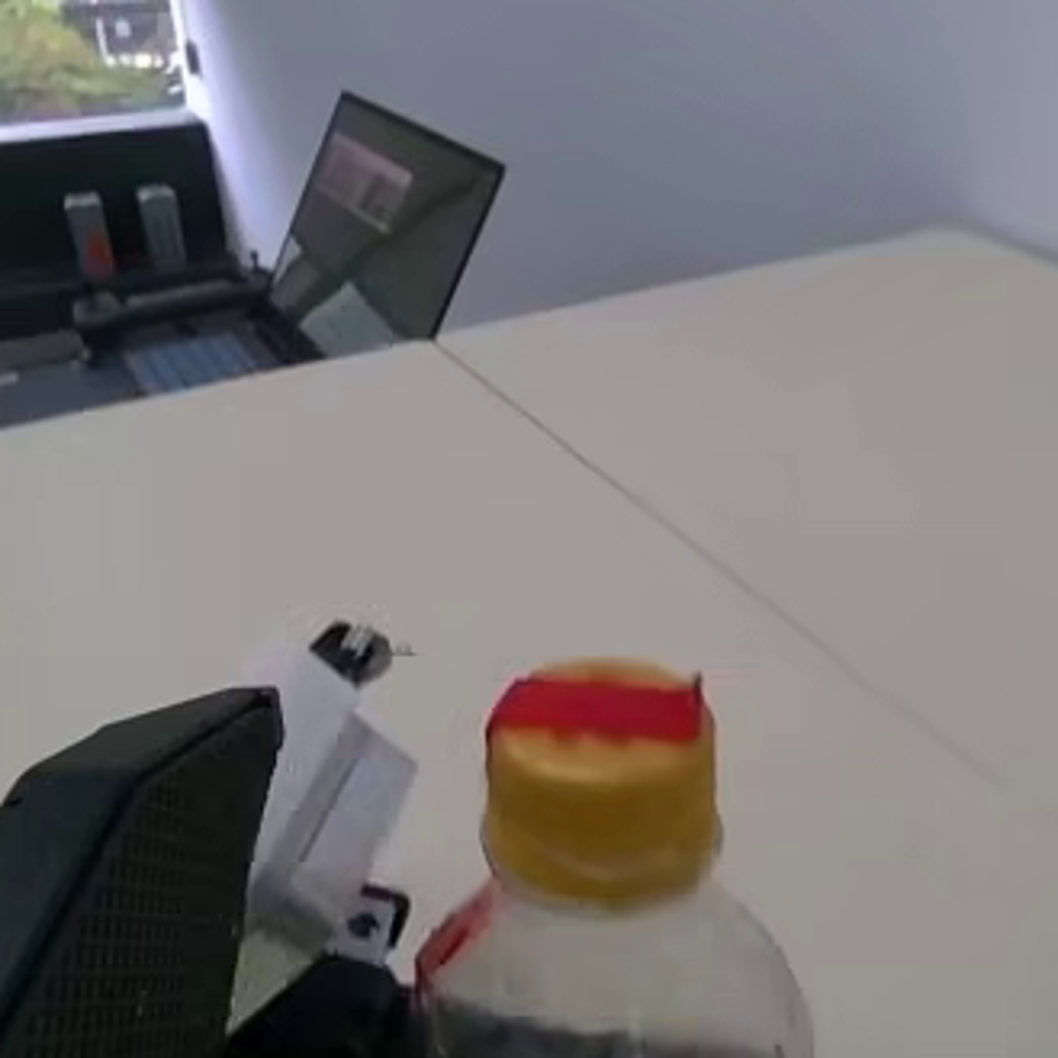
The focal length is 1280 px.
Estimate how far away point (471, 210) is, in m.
0.940
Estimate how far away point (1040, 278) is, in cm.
76.1
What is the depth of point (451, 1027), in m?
0.181
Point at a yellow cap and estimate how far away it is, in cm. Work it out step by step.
Location: (599, 741)
Edges: (601, 660), (601, 902)
Size in pixels = 902 - 660 = 242 px
True size: about 3.1 cm
Distance from the camera = focal length * true size / size in pixels = 1280 * 3.1 / 242 = 16.4 cm
